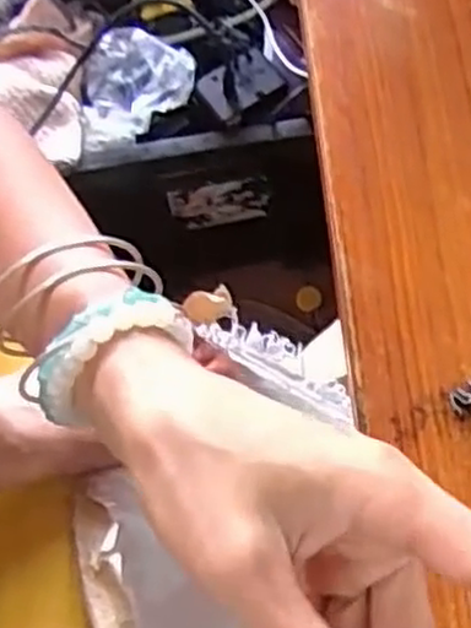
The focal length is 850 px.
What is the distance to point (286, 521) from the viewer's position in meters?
0.232

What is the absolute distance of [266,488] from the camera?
230 millimetres

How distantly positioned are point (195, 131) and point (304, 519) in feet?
1.791

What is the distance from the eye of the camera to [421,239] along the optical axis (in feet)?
1.168

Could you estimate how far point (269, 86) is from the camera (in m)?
0.709

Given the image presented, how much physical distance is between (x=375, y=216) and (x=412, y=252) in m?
0.023

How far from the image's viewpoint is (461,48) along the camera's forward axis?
38.5 centimetres

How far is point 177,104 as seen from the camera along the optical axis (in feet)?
2.339

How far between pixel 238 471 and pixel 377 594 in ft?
0.182

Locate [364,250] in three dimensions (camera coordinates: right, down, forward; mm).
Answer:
(56, -27, 360)

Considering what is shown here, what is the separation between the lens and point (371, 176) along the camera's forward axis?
1.201 ft

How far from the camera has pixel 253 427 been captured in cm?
24.0

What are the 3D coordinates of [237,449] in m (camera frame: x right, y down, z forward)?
(0.001, 0.035, 0.236)

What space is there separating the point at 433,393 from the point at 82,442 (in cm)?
24.2

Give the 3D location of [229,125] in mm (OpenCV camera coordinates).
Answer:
(-4, -160, 709)

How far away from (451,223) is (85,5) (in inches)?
22.30

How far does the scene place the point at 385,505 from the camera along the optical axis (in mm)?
226

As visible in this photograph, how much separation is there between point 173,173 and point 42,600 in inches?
14.09
